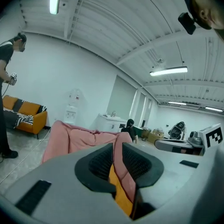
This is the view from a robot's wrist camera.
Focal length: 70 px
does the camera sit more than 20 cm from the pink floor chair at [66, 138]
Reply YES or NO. YES
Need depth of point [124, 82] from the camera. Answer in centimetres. 300.4 cm
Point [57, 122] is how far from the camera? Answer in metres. 0.402 m
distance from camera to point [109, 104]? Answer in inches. 109.5 in
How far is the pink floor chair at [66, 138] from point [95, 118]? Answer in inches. 82.8 in
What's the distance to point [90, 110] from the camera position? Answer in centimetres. 230.7 cm
